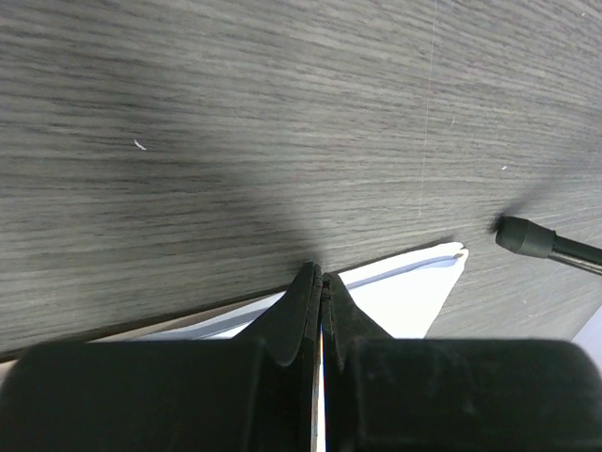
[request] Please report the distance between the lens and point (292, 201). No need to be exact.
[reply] 12 centimetres
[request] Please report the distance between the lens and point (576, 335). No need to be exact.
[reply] 56 centimetres
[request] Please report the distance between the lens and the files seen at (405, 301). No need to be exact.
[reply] 20 centimetres
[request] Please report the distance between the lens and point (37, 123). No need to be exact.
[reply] 8 centimetres
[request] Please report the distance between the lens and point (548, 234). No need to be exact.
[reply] 19 centimetres
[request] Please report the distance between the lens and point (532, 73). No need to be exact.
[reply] 15 centimetres
